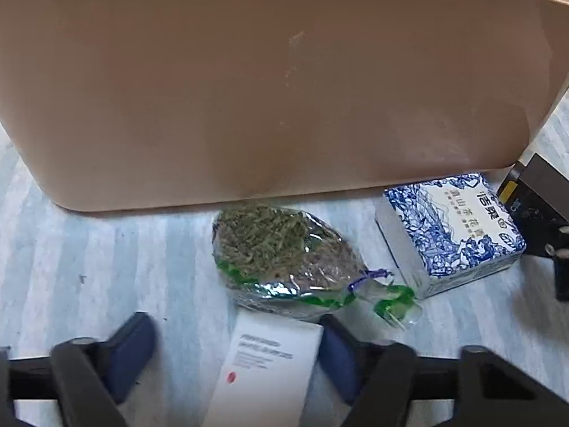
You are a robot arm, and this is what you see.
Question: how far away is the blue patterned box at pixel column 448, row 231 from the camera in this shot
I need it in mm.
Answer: I'd estimate 160 mm.

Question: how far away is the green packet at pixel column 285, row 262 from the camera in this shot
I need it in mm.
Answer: I'd estimate 139 mm.

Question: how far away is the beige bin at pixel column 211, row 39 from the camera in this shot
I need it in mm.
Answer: I'd estimate 110 mm.

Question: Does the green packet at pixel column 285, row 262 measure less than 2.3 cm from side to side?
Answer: nope

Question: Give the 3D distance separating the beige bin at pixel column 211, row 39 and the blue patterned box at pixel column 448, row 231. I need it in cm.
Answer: Somewhere around 12.1 cm.

